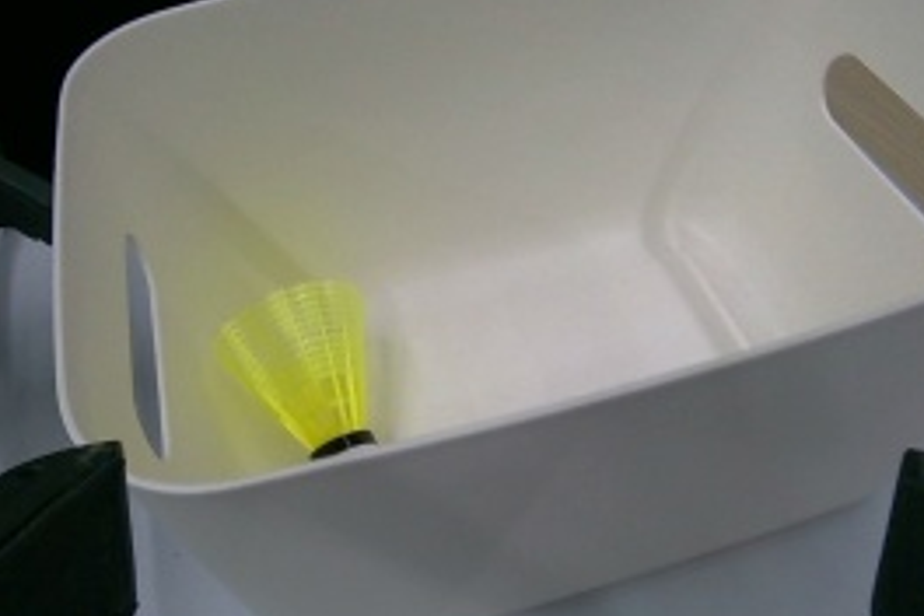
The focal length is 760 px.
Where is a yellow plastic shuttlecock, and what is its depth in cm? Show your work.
Location: (288, 344)
Edge pixels: (287, 290), (299, 440)
Size in pixels = √((299 − 287)² + (440 − 290)²) = 150 px
Actual size ≈ 5.8 cm
Distance from the camera = focal length × actual size / size in pixels = 760 × 5.8 / 150 = 29.4 cm
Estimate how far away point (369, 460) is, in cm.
14.5
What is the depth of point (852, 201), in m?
0.274
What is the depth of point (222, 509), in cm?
15.1
